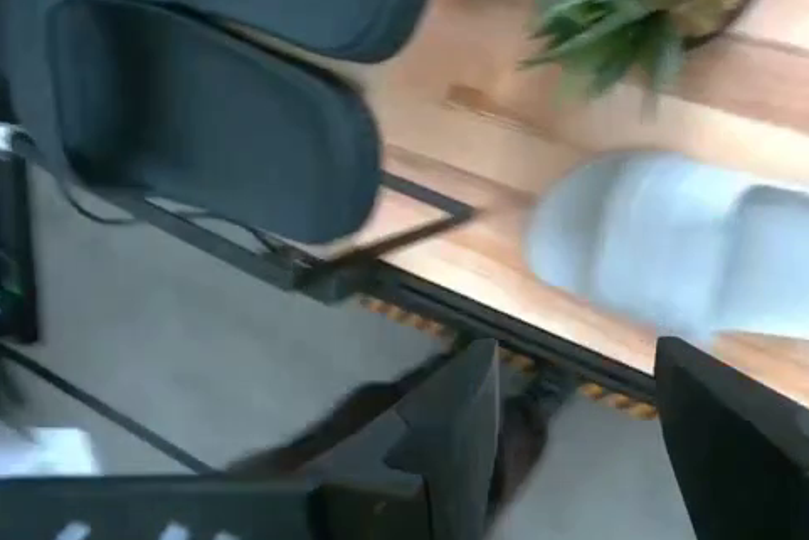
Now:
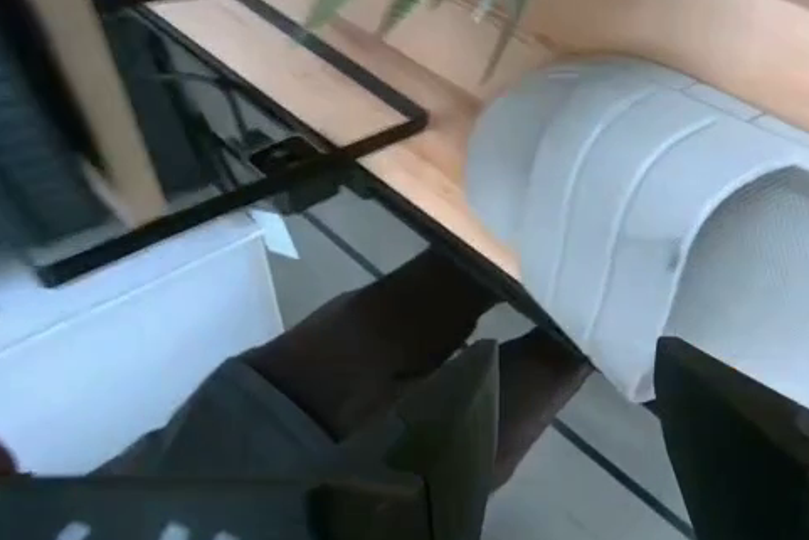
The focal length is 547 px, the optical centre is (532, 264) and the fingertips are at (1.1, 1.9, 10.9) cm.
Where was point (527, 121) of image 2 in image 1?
[587, 190]
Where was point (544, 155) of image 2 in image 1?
[610, 205]
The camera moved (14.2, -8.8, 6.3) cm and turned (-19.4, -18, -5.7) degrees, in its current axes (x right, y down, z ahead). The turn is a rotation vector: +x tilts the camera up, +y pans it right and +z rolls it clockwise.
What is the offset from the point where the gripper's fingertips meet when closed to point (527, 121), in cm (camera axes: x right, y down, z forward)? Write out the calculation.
Match in image 1: (587, 190)
Lens distortion: small
Without the rotation = (587, 190) rotated by (19.4, 18, 5.7) degrees = (812, -18)
Shift in x = 812 - 527 = 285 px
Pixels from centre = 812 - 532 = 280 px
Depth = (focal length × move right - pixels from centre × move ahead) / shift = (547 × 14.2 - 280 × 6.3) / 285 = (7767.4 - 1764) / 285 = 6003.4 / 285 = 21.1 cm
Right of the camera = (x - centre x) × depth / focal length = (527 - 532) × 21.1 / 547 = -0.2 cm
Down from the camera = (y - centre y) × depth / focal length = (121 - 264) × 21.1 / 547 = -5.5 cm
Offset = (right, down, depth) - fingertips = (-0.2, -5.5, 21.1) - (1.1, 1.9, 10.9) = (-1.3, -7.4, 10.2) cm
Would closing now pinch that exact spot? no
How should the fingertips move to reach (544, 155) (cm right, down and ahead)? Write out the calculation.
Match in image 1: (610, 205)
Lens distortion: small
Without the rotation = (610, 205) rotated by (19.4, 18, 5.7) degrees = (839, 2)
Shift in x = 839 - 544 = 295 px
Pixels from centre = 839 - 532 = 307 px
Depth = (focal length × move right - pixels from centre × move ahead) / shift = (547 × 14.2 - 307 × 6.3) / 295 = (7767.4 - 1934.1) / 295 = 5833.3 / 295 = 19.8 cm
Right of the camera = (x - centre x) × depth / focal length = (544 - 532) × 19.8 / 547 = 0.4 cm
Down from the camera = (y - centre y) × depth / focal length = (155 - 264) × 19.8 / 547 = -3.9 cm
Offset = (right, down, depth) - fingertips = (0.4, -3.9, 19.8) - (1.1, 1.9, 10.9) = (-0.7, -5.8, 8.9) cm
Would closing now pinch that exact spot? no
